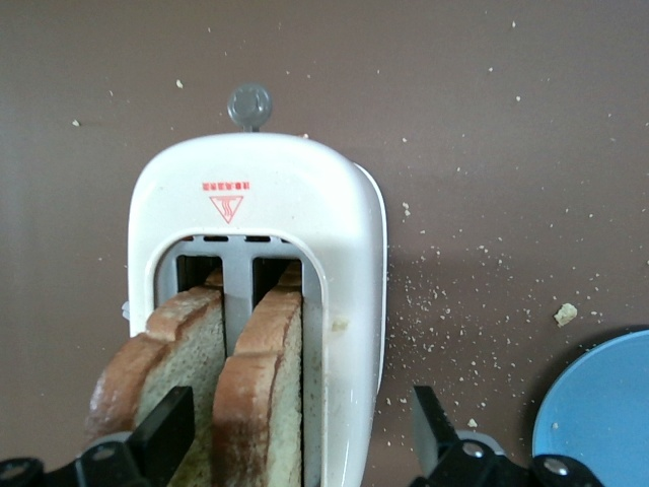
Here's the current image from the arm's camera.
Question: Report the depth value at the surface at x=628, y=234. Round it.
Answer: Maybe 31 cm.

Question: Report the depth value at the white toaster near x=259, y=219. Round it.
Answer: Maybe 19 cm.

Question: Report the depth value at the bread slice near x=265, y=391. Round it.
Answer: Maybe 13 cm.

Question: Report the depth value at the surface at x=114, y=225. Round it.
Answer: Maybe 38 cm.

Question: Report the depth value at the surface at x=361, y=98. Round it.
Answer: Maybe 33 cm.

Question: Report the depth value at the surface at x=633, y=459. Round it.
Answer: Maybe 32 cm.

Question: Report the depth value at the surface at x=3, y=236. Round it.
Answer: That's 41 cm.

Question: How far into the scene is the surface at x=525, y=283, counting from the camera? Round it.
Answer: The surface at x=525, y=283 sits about 32 cm away.

